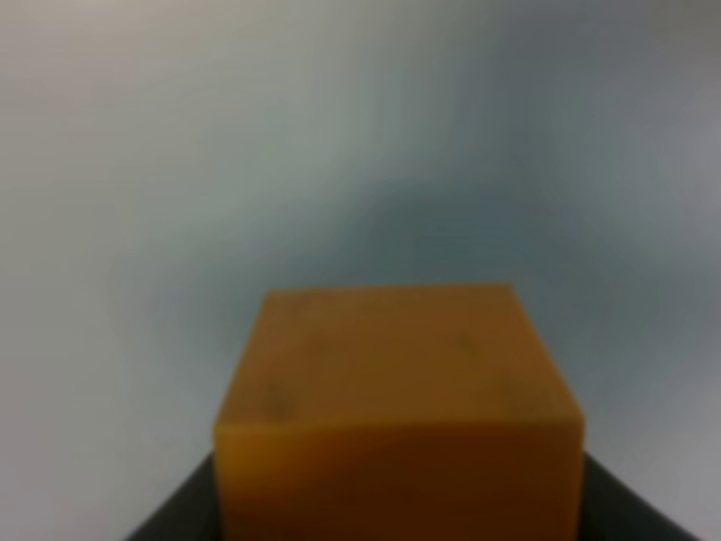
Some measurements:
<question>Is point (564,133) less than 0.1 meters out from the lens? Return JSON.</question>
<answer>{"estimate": false}</answer>
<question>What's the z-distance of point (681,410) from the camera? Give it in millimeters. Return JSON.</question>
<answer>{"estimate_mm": 223}</answer>
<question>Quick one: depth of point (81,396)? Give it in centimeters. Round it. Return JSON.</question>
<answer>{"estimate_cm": 19}</answer>
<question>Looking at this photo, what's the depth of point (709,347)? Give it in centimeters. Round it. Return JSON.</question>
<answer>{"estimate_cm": 21}</answer>
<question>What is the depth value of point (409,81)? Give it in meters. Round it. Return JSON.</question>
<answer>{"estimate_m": 0.17}</answer>
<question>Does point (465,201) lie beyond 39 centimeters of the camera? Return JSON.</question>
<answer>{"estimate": false}</answer>
